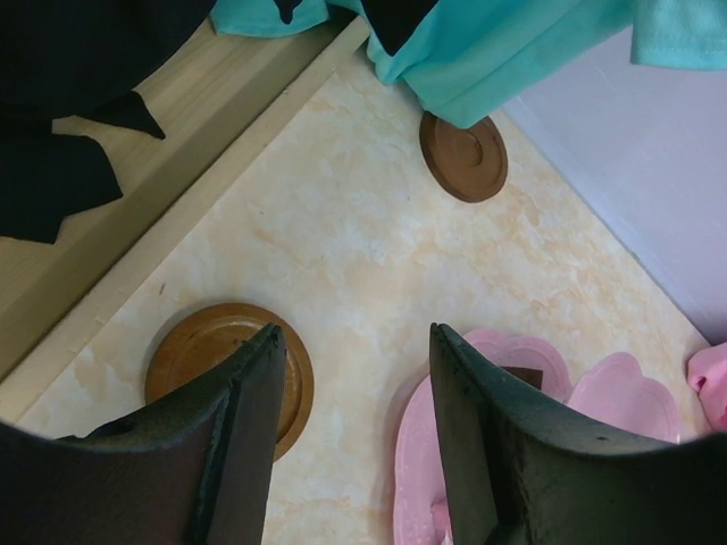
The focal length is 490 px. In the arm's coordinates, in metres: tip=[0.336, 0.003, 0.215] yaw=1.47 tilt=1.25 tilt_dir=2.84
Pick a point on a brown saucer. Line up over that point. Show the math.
Brown saucer: at (464, 152)
Where the gripper would land: (194, 387)
Offset right in the picture ≈ 0.235 m
Offset up in the picture ≈ 0.240 m
Picture right, in the arm's axes = (cos(yaw), sin(yaw)) = (cos(1.47), sin(1.47)) = (0.101, 0.995)
Picture up, in the arm's axes = (-sin(yaw), cos(yaw)) = (-0.995, 0.101)
Move = offset right * picture right + offset up * picture up = 0.235 * (0.101, 0.995) + 0.240 * (-0.995, 0.101) = (-0.215, 0.258) m
Goal = tip + move = (0.336, 0.003) + (-0.215, 0.258) = (0.121, 0.261) m
Distance to move = sqrt((-0.215)^2 + 0.258^2) = 0.336 m
Already lined up (within 0.02 m)? 0.336 >= 0.02, so no
